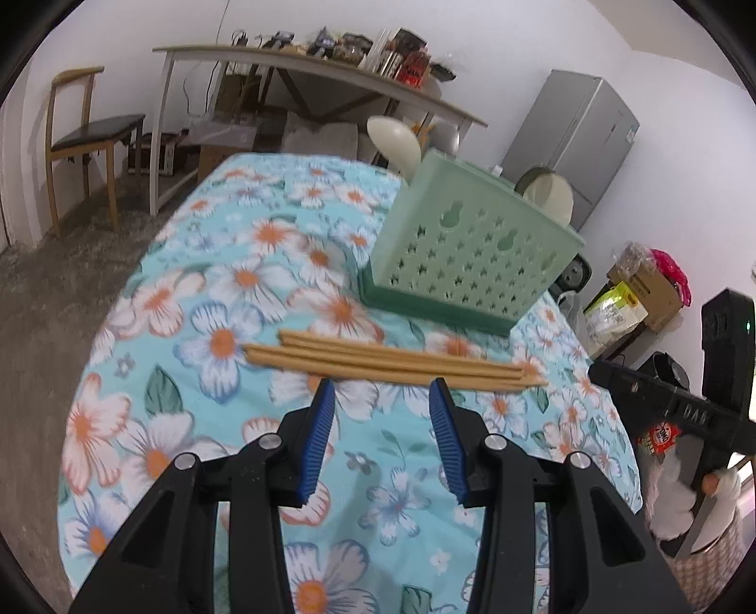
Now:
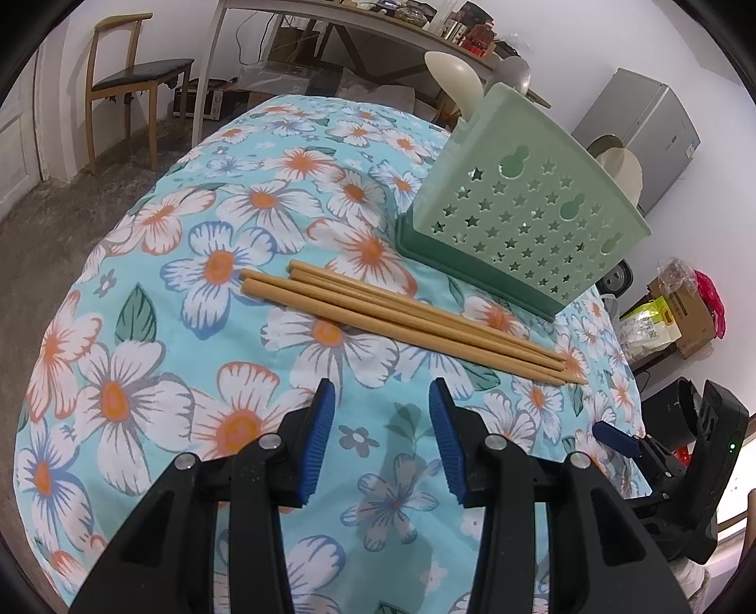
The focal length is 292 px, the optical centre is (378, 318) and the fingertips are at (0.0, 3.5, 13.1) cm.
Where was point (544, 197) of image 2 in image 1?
[481, 238]
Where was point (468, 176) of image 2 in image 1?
[413, 234]
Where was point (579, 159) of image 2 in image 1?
[507, 202]
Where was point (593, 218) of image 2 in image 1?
[527, 246]
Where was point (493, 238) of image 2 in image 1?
[442, 279]
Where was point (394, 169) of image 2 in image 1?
[349, 226]
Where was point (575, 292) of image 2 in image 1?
[524, 308]
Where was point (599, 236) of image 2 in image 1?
[536, 258]
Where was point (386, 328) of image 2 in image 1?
[365, 373]
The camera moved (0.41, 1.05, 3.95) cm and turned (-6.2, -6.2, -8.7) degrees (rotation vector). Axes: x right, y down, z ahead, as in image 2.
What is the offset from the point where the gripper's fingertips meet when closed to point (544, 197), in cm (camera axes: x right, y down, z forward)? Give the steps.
Match in image 1: (481, 238)
Lens distortion: too large to triangulate
Depth ≈ 16.5 cm
Right of the camera ≈ 11.5 cm
Down from the camera ≈ -8.3 cm
Offset = (right, down, depth) − fingertips = (11.5, -8.3, 16.5) − (0.0, 3.5, 13.1) = (11.5, -11.8, 3.4) cm
Between the fingers? no
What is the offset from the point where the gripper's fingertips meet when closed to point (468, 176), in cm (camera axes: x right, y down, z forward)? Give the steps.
Match in image 1: (413, 234)
Lens distortion: too large to triangulate
Depth ≈ 16.4 cm
Right of the camera ≈ 5.7 cm
Down from the camera ≈ -9.0 cm
Offset = (right, down, depth) − fingertips = (5.7, -9.0, 16.4) − (0.0, 3.5, 13.1) = (5.7, -12.5, 3.3) cm
Between the fingers? no
